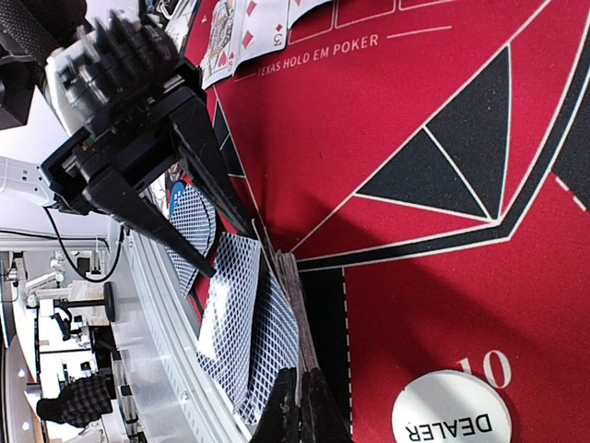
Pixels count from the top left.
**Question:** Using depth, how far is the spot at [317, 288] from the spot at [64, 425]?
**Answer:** About 2693 mm.

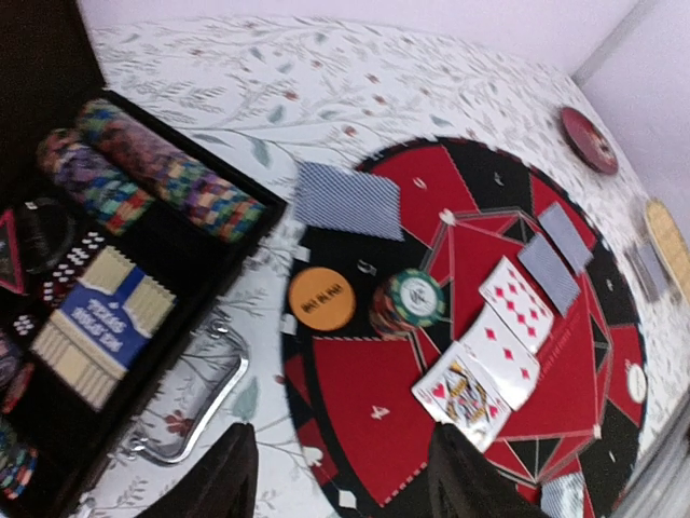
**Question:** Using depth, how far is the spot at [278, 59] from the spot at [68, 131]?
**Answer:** About 248 mm.

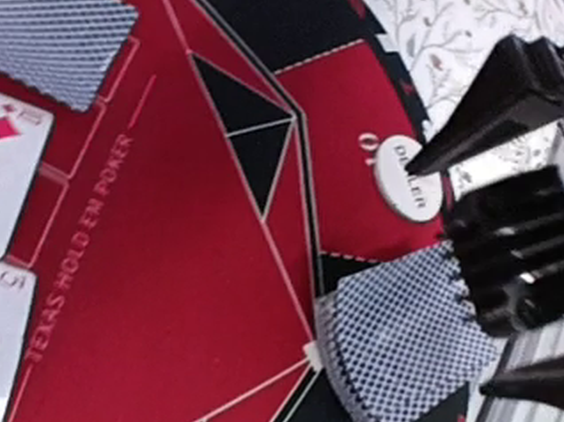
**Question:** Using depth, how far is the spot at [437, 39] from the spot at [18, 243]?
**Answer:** About 297 mm.

